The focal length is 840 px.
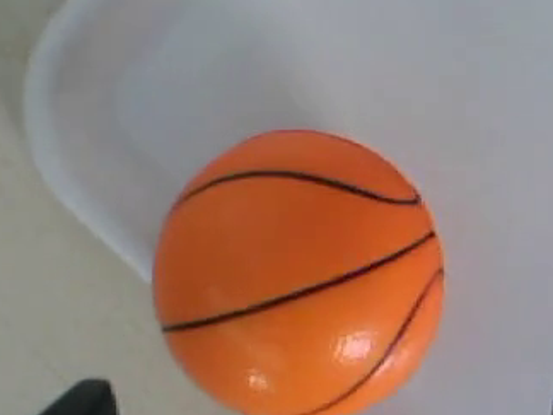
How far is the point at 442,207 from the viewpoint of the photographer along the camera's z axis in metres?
0.196

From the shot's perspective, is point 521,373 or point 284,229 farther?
point 521,373

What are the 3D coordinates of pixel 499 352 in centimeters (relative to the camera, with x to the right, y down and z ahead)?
(5.3, 3.4, 19.5)

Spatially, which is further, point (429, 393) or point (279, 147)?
point (429, 393)

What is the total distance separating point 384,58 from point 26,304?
108mm

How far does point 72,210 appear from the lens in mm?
210

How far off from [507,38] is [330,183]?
70 mm

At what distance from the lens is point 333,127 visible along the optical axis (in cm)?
20.0

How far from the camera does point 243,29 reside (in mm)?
202

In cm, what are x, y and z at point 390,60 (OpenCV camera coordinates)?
(2.7, -3.5, 19.7)

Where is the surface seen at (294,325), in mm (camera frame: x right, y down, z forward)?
(3, 20, 142)

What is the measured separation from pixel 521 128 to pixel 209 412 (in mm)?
102

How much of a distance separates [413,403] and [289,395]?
0.062m

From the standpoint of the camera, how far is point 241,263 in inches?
5.70

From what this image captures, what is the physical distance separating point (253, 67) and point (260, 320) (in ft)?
0.259

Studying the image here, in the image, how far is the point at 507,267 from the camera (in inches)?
7.63

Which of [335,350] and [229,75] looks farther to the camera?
[229,75]

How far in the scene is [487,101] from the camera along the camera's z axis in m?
0.193

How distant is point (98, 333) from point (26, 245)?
28mm

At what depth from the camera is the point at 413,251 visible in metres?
0.149

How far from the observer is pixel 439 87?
195 millimetres
